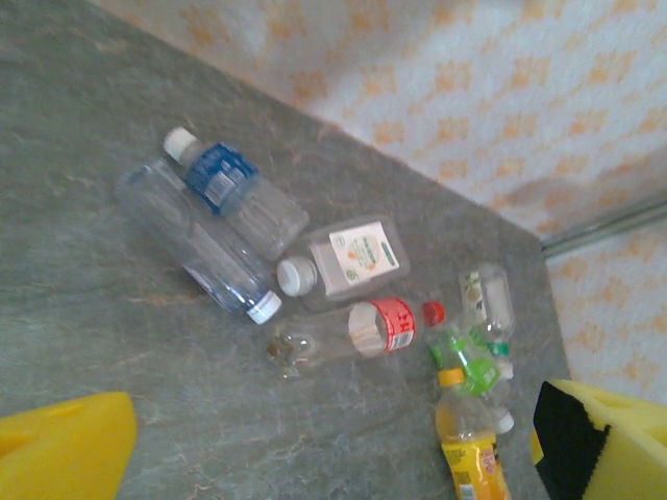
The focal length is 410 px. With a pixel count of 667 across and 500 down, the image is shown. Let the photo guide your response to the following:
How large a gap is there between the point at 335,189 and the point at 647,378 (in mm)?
612

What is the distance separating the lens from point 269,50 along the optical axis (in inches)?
19.70

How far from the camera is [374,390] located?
18.60 inches

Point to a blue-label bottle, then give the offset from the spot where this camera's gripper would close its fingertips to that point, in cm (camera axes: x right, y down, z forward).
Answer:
[235, 192], offset (-9.0, -9.1, 29.7)

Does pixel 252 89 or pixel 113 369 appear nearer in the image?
pixel 113 369

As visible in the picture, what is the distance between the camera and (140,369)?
342mm

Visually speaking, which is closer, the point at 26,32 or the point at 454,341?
the point at 26,32

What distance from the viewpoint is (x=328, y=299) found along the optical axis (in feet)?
1.407

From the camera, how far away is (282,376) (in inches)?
16.29

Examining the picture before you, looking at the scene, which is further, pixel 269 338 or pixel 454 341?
pixel 454 341

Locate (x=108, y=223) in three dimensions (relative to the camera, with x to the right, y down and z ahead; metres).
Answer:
(-0.199, -0.025, 0.369)

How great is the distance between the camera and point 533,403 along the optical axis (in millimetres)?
640

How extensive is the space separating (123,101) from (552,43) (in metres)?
0.488

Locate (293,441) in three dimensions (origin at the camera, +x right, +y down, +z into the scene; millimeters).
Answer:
(-34, 184, 396)

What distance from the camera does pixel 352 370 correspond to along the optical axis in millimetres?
466

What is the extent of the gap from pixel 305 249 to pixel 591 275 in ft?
2.164

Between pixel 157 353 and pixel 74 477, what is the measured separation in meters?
0.300

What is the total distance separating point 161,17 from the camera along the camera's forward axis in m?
0.466
